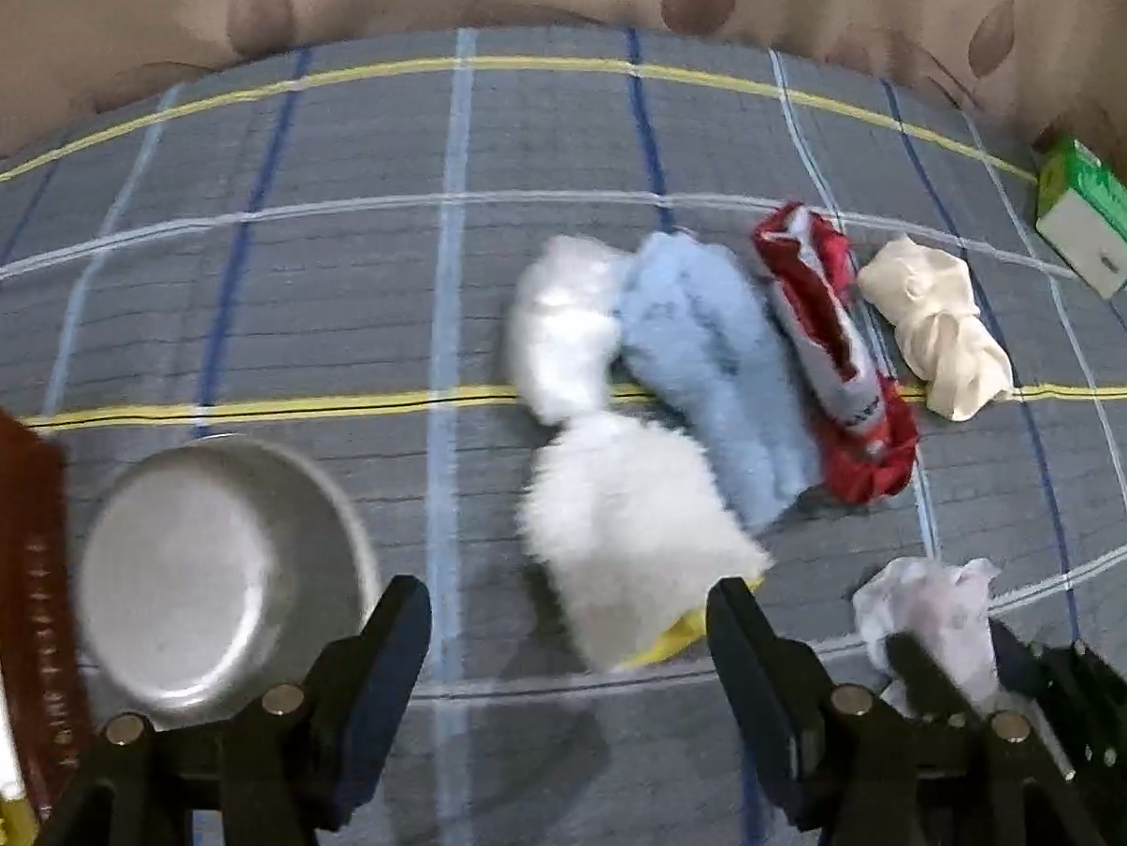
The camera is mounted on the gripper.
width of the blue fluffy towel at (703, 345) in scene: 4.8 centimetres
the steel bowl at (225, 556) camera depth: 15.0 centimetres
